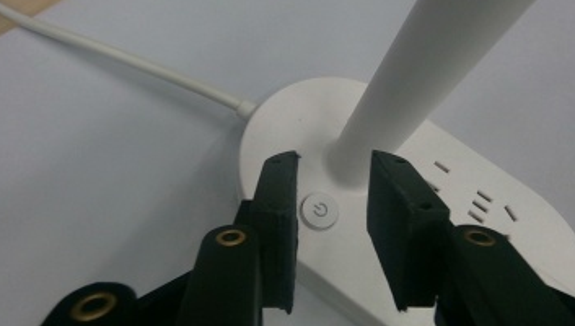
Question: Give the 3D distance separating the round power button near <320, 211> and the spot at pixel <75, 61>. Report lengths in millimetres. A rough figure will do. Leave out the unit.
Answer: 159

Question: camera to the round power button near <320, 211> distance pls
Report lengths in millimetres. A rough figure will do. Leave out the unit.
Answer: 148

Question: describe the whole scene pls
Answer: A white device with a rounded base sits on a pale surface, with a thick white post rising from it and a cable running off to the upper left. Its top has a round button with a power symbol and some small slots on the right. Two black gripper fingers with brass-colored rings reach in from the bottom, one on either side of the button.

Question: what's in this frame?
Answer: A black two-fingered gripper is over a white device with a round power button, an upright post and a cable.

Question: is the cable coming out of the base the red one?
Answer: No, the cable is white.

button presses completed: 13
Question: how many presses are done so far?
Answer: 13 button presses are done so far.

Question: What's the z-distance of the spot at pixel <381, 7> from the camera, in millimetres? A rough figure will do. Leave out the unit.
Answer: 253

Question: Which one is more in the foreground, the spot at pixel <368, 144> or the spot at pixel <440, 170>?
Answer: spot at pixel <368, 144>

